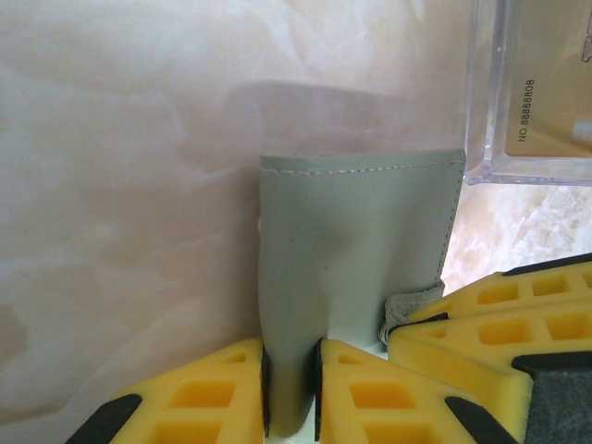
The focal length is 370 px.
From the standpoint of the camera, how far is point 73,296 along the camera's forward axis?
0.065 meters

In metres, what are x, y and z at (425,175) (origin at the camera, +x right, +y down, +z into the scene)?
(0.036, -0.013, 0.096)

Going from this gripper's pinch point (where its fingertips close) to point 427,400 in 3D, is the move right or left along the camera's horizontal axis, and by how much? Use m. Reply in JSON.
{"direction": "right", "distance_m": 0.023}

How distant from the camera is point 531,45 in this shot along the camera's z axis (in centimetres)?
14.0

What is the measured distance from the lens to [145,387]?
0.217ft

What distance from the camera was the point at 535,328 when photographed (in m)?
0.077

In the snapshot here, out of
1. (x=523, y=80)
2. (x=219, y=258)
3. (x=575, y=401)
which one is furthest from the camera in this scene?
(x=523, y=80)

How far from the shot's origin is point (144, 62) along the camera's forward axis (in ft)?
0.208

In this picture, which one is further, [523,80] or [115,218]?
[523,80]

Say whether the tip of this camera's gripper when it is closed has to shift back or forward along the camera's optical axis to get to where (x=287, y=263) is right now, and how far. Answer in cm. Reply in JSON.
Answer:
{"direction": "back", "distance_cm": 1.8}

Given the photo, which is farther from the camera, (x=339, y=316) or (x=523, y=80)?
(x=523, y=80)

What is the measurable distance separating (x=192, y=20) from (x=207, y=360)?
0.067 metres

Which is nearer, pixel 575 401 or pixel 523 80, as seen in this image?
pixel 575 401

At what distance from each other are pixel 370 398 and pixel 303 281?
26 mm

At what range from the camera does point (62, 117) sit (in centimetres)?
5.8

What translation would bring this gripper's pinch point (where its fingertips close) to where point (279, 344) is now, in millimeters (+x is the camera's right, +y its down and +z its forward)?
(-3, -7, -12)

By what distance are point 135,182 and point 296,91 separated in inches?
1.70

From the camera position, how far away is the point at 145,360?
7.8 centimetres

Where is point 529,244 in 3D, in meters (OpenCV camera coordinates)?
(0.165, 0.013, 0.248)

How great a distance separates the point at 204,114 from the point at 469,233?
147 millimetres

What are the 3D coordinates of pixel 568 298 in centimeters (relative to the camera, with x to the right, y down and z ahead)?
(6.3, 1.7, 8.2)

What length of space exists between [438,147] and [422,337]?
0.252 ft

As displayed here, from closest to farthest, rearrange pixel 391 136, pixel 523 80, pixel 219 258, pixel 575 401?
pixel 575 401, pixel 219 258, pixel 391 136, pixel 523 80

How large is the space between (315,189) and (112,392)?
0.195ft

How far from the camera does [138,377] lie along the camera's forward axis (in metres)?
0.078

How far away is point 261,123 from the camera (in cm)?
8.2

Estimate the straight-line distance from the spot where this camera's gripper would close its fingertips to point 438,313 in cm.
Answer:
4.2
